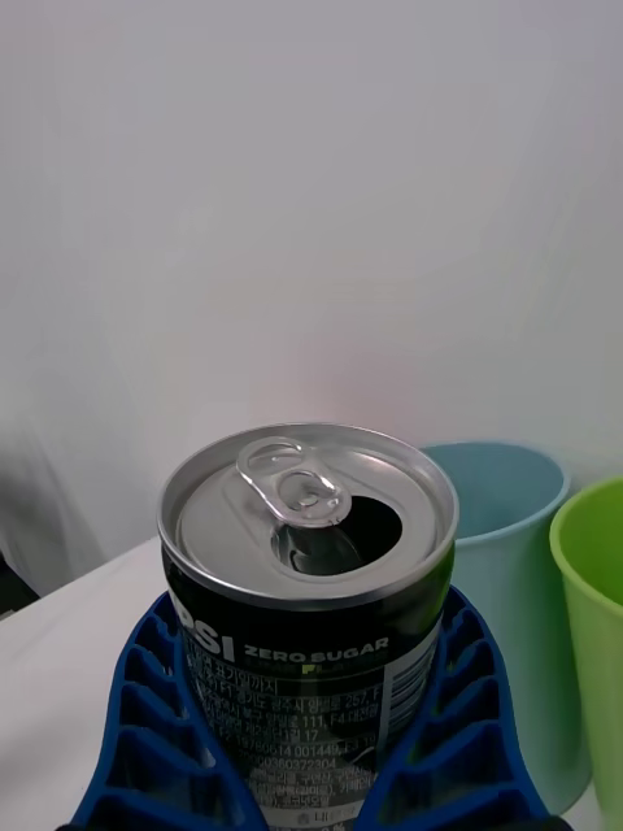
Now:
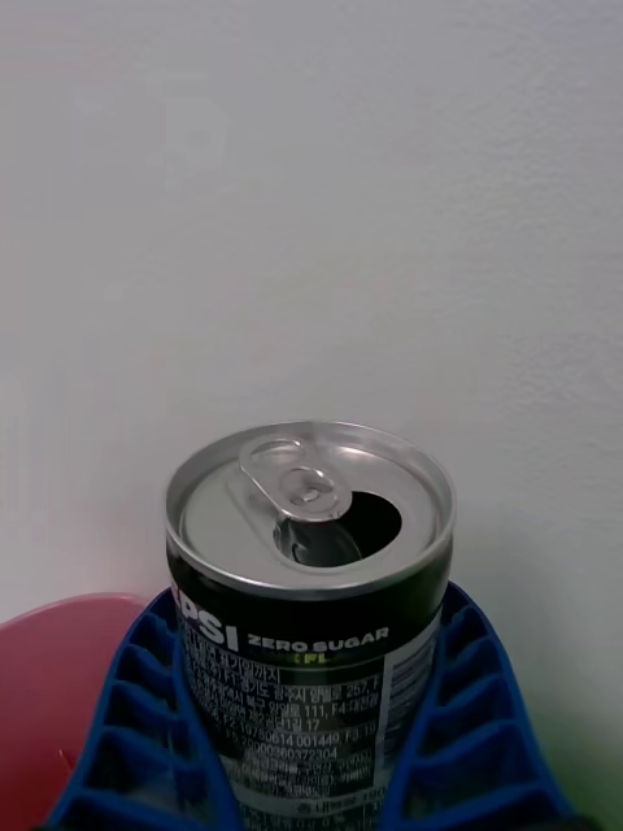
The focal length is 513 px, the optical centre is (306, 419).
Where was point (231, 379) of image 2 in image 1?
[418, 289]
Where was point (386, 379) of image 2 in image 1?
[498, 280]
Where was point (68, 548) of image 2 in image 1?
[300, 411]
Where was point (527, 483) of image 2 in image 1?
[567, 328]
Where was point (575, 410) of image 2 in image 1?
[588, 287]
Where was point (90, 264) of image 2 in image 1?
[348, 233]
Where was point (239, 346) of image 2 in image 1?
[425, 270]
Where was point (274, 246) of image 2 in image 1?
[447, 218]
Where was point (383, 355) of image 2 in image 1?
[497, 268]
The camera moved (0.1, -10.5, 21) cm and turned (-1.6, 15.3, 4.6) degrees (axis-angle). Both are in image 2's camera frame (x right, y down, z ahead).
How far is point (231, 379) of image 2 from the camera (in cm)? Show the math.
Same point in image 1: (418, 289)
Lens distortion: small
Without the rotation = (418, 289) rotated by (1.6, -15.3, -4.6) degrees = (269, 273)
Shift in y = 273 - 379 = -106 px
Pixels from centre = 273 - 419 = -146 px
Depth = (focal length * move down - pixels from centre * move ahead) / shift = (513 * (-10.5) - (-146) * 21) / (-106) = (-5386.5 - (-3066)) / (-106) = -2320.5 / (-106) = 21.9 cm
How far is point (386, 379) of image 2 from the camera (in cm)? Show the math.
Same point in image 1: (498, 280)
Lens distortion: small
Without the rotation = (498, 280) rotated by (1.6, -15.3, -4.6) degrees = (342, 264)
Shift in y = 264 - 379 = -115 px
Pixels from centre = 264 - 419 = -155 px
Depth = (focal length * move down - pixels from centre * move ahead) / shift = (513 * (-10.5) - (-155) * 21) / (-115) = (-5386.5 - (-3255)) / (-115) = -2131.5 / (-115) = 18.5 cm
